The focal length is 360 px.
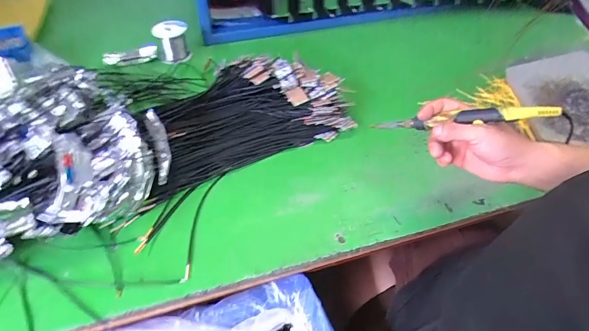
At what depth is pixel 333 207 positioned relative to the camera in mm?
473

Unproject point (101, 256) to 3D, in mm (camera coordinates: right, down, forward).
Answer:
(-225, 106, 419)

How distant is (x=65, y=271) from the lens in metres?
0.413

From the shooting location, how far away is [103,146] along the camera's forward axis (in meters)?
0.447

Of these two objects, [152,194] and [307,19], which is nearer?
[152,194]

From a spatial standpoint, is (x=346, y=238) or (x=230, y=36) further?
(x=230, y=36)

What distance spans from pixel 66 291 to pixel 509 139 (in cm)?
50.9

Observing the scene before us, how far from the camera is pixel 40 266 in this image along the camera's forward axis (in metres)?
0.417

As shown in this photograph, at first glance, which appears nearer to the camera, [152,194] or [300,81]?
[152,194]

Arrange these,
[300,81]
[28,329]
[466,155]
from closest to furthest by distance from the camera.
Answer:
[28,329] < [466,155] < [300,81]

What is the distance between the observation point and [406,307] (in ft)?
1.409

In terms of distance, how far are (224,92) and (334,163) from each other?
223mm

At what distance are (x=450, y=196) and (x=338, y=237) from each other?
167 millimetres

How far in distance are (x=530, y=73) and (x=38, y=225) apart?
31.67 inches

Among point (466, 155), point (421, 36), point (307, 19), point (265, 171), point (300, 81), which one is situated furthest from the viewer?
point (421, 36)

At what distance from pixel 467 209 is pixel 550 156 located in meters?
0.117

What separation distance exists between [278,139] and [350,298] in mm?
377

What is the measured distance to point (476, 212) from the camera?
472 millimetres

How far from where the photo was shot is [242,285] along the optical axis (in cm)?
40.7

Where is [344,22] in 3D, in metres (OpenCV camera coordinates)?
(0.112, -0.322, 0.808)

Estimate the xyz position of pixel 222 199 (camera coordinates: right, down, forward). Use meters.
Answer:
(-0.093, 0.045, 0.466)

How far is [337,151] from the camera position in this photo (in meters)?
0.542

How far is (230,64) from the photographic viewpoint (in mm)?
655
